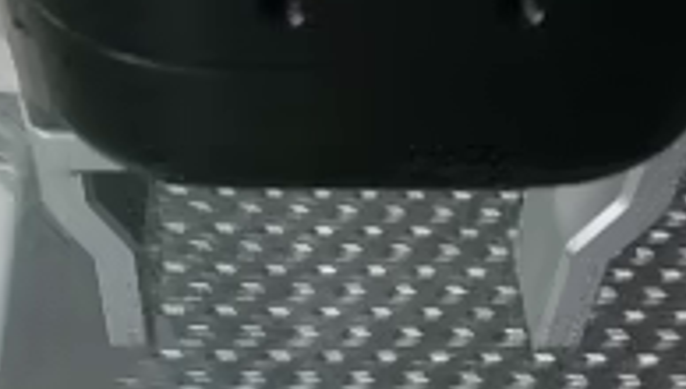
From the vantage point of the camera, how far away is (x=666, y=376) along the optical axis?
0.411 metres

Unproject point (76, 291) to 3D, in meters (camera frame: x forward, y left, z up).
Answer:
(0.398, 0.101, -0.036)

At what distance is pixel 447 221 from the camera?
44.6 centimetres

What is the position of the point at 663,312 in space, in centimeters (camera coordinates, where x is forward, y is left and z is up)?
(43.0, -12.5, -4.7)

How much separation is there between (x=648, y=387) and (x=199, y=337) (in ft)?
0.552

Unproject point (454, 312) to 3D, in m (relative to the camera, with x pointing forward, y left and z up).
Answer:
(0.416, -0.043, -0.046)

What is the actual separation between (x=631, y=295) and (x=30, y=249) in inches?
9.33

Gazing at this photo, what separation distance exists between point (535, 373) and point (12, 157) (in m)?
0.242

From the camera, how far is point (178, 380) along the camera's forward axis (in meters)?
0.380

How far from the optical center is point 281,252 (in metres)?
0.424

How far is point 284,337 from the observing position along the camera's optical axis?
15.67 inches

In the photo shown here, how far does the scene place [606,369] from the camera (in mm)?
409

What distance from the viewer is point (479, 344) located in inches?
16.05

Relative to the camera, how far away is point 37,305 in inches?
15.42

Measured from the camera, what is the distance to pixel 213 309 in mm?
403
